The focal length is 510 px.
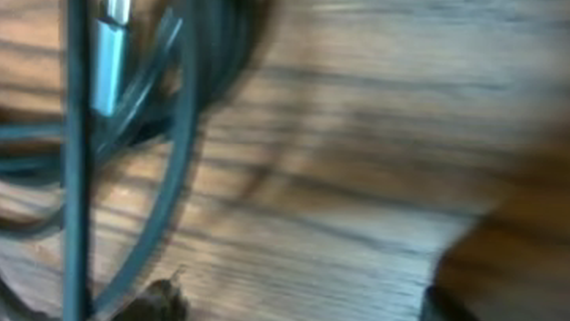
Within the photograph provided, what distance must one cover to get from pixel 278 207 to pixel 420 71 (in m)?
0.043

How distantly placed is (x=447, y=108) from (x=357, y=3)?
0.078 ft

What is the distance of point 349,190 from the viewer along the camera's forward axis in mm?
101

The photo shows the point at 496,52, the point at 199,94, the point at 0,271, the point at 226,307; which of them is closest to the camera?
the point at 496,52

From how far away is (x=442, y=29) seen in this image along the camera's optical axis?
81 mm

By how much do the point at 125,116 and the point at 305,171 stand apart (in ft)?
0.131

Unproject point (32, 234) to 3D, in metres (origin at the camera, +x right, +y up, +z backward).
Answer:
(-0.076, -0.022, -0.159)

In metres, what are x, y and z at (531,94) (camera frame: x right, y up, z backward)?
(0.039, 0.010, -0.078)

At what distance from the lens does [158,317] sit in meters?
0.082

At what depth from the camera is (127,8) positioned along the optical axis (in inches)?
4.32

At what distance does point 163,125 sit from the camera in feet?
0.370

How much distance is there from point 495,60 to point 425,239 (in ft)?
0.117

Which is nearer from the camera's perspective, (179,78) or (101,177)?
(179,78)

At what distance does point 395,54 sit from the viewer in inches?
3.41

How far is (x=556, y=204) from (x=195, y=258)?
83mm

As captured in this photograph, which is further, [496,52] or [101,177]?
[101,177]

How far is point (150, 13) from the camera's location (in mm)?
109

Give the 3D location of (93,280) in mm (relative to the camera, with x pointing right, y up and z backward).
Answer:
(-55, -34, -153)

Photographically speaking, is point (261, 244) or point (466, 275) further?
point (261, 244)

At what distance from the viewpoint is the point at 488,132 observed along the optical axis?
0.274 feet

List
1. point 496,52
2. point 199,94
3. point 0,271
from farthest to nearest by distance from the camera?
point 0,271, point 199,94, point 496,52

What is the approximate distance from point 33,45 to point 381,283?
10.3 centimetres

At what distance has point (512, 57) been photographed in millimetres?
78
